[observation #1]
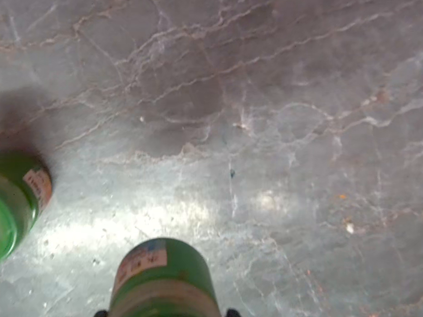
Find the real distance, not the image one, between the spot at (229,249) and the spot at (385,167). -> ~86 millimeters
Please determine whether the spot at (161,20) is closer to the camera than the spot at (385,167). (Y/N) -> Y
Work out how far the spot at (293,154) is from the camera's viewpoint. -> ~154 millimeters
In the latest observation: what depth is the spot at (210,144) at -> ~146 millimeters
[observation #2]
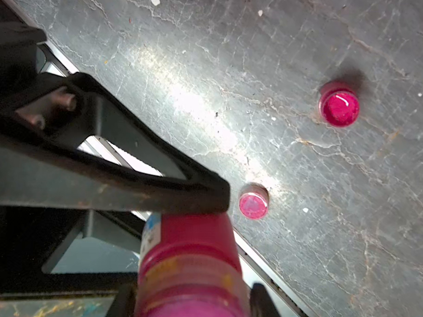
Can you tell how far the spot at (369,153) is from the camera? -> ~311 millimeters
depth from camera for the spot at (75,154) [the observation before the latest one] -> ~139 millimeters
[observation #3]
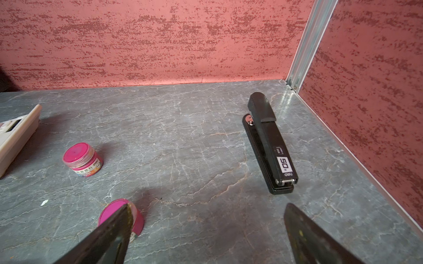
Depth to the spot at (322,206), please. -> ~189 millimeters
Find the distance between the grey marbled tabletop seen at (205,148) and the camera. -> ~254 millimeters
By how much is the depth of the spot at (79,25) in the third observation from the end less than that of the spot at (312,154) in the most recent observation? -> 123 millimeters
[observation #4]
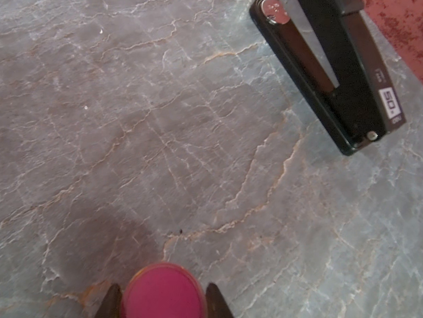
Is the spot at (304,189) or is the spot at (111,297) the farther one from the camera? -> the spot at (304,189)
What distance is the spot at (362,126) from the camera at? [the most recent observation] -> ~195 millimeters
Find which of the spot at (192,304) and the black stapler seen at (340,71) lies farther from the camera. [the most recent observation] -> the black stapler seen at (340,71)
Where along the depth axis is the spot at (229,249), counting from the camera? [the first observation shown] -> ~170 millimeters
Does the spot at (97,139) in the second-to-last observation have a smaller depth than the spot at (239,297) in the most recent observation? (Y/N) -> N
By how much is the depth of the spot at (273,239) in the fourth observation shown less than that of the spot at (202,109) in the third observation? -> 170 millimeters
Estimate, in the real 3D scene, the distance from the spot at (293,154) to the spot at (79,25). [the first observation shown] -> ~111 millimeters
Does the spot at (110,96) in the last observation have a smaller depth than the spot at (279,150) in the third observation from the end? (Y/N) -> Y
